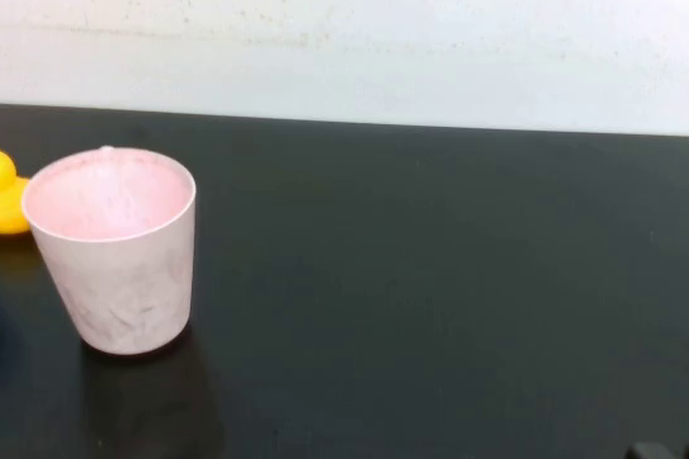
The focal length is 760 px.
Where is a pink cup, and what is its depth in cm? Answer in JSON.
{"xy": [118, 251], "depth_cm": 37.0}
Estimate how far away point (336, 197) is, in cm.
56.4
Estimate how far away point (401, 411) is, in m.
0.412
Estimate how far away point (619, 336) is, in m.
0.470
